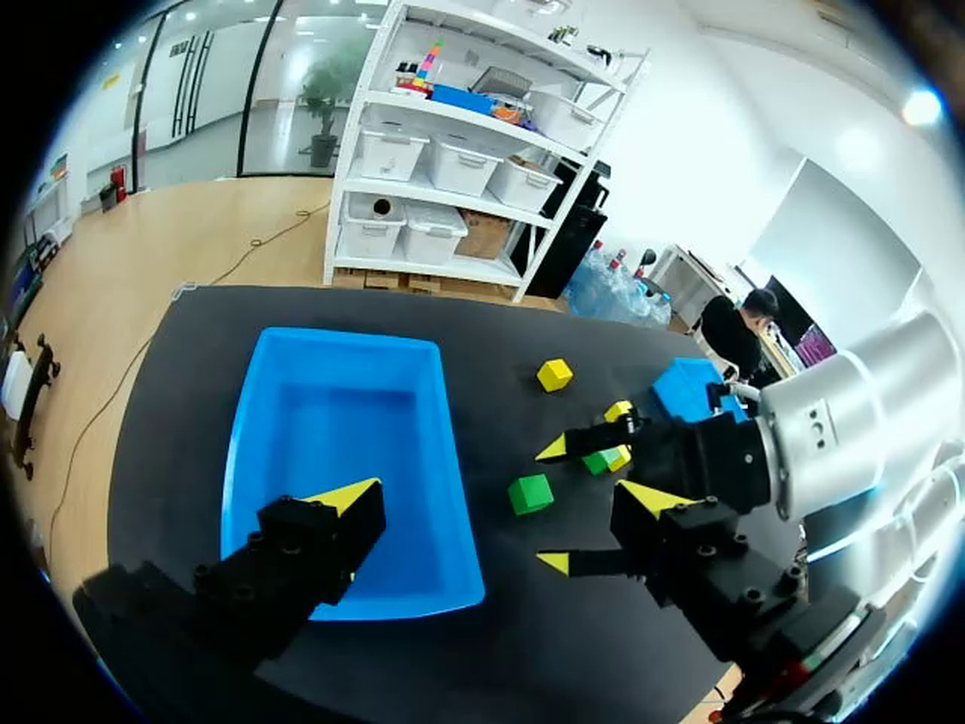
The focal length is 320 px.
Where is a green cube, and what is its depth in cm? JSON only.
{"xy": [531, 493], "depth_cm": 28.1}
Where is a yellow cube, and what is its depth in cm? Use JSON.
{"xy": [554, 376], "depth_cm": 41.0}
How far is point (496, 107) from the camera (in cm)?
111.4
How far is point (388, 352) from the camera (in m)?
0.282
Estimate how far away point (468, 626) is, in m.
0.197
